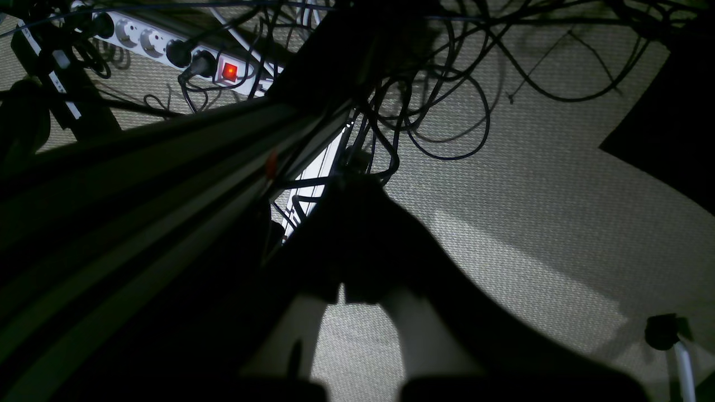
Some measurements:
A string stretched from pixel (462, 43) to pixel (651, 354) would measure 72.5 cm.
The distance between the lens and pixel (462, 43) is 44.7 cm.
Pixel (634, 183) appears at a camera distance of 48.3 cm.
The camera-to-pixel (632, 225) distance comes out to 51.0 cm.
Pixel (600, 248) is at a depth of 53.3 cm.
